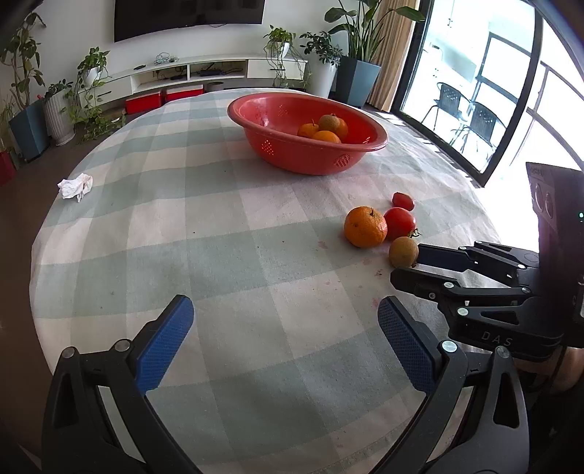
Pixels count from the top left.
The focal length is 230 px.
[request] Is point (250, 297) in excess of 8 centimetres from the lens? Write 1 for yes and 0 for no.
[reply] 1
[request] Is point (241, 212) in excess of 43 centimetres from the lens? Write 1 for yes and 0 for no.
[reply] 0
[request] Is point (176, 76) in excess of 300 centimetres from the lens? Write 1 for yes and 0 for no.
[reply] 0
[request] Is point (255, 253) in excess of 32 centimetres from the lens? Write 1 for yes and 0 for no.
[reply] 0
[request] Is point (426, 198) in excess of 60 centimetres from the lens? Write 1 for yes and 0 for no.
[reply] 0
